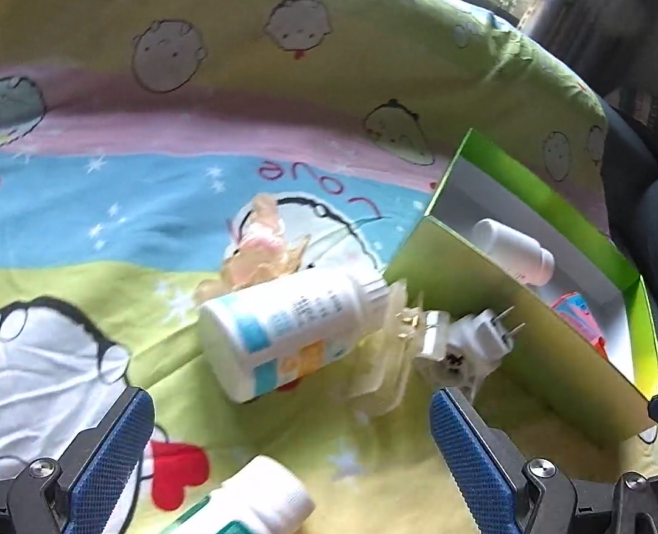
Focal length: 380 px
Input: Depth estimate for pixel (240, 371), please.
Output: about 15.3 cm
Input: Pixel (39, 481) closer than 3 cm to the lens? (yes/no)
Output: no
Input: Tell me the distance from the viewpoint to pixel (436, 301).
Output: about 25.1 cm
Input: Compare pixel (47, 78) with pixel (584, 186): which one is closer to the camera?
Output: pixel (47, 78)
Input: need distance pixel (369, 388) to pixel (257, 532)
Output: about 9.4 cm
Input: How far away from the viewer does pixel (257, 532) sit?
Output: about 11.6 cm
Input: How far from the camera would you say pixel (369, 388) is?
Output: about 18.7 cm
